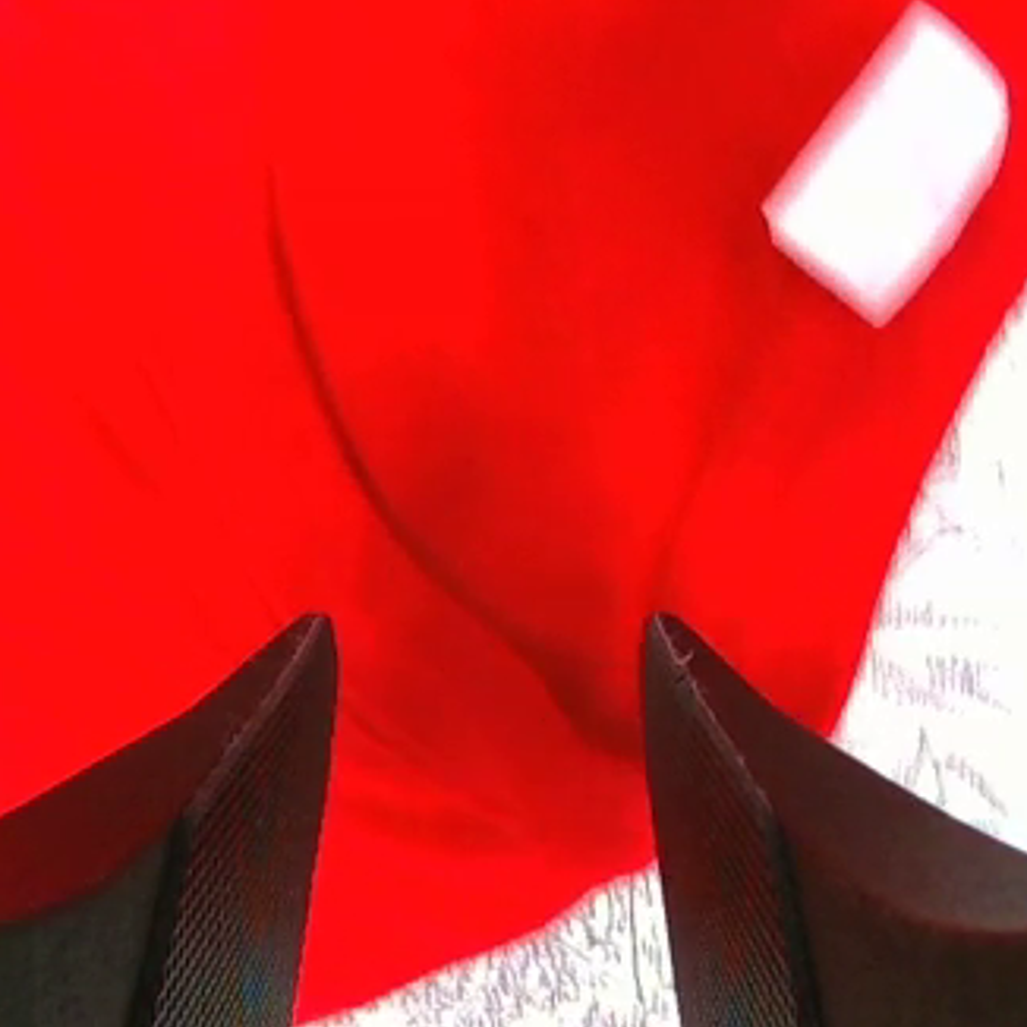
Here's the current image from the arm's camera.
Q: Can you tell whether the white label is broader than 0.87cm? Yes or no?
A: yes
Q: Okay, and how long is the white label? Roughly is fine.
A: roughly 3cm
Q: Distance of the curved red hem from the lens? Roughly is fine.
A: roughly 17cm
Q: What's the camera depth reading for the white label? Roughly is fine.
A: roughly 13cm
